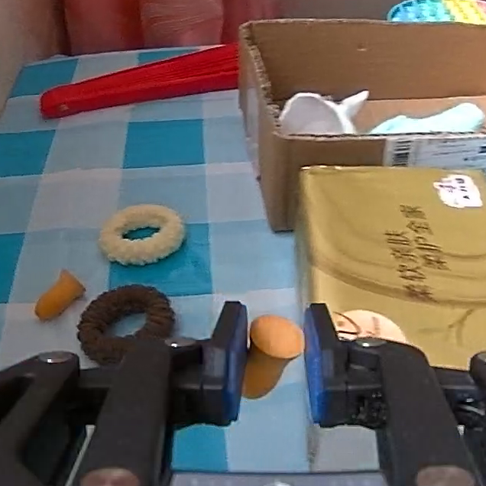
Suppose the cream scrunchie and the orange foam earplug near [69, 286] trade spots. Would the cream scrunchie then be the one farther right in the image?
No
If the image were flipped only top to bottom, which side of the cream scrunchie would the orange foam earplug be on, right or left?
Left
